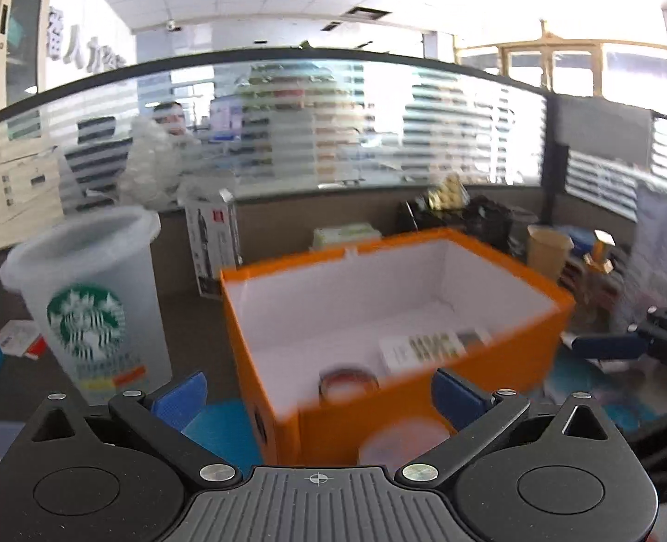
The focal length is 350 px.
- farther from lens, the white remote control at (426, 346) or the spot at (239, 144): The spot at (239, 144)
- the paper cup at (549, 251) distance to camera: 0.45 m
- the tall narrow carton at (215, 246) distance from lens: 0.44 m
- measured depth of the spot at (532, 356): 0.26 m
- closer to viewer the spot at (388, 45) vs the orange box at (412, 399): The orange box at (412, 399)
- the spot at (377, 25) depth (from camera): 4.41 m
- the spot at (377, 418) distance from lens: 0.20 m
